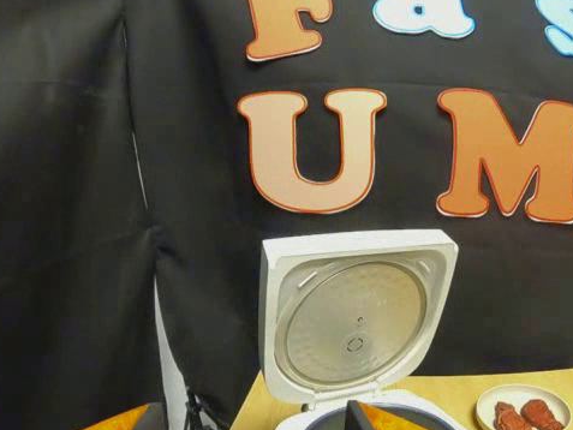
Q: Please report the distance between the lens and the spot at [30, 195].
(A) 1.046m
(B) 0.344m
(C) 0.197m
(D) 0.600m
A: (D) 0.600m
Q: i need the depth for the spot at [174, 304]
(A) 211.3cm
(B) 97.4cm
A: (B) 97.4cm
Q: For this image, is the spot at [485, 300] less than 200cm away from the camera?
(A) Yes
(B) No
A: (A) Yes
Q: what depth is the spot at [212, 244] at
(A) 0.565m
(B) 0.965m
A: (B) 0.965m
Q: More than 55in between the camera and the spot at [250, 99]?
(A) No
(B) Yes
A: (A) No
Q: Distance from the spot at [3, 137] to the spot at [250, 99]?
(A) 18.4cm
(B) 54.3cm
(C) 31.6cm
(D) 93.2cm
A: (B) 54.3cm
